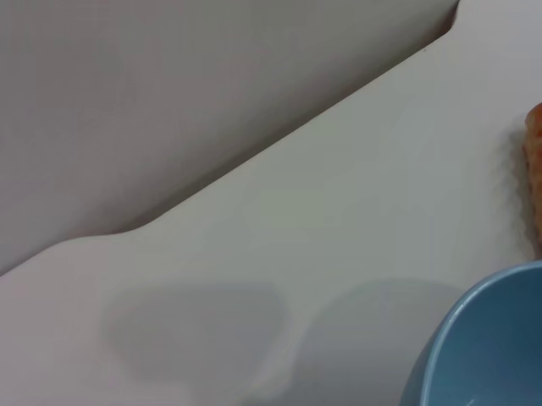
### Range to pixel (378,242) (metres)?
0.33 metres

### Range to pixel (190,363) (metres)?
0.29 metres

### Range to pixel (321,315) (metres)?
0.31 metres

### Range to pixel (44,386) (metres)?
0.29 metres

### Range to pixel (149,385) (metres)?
0.29 metres

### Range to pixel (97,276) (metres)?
0.32 metres

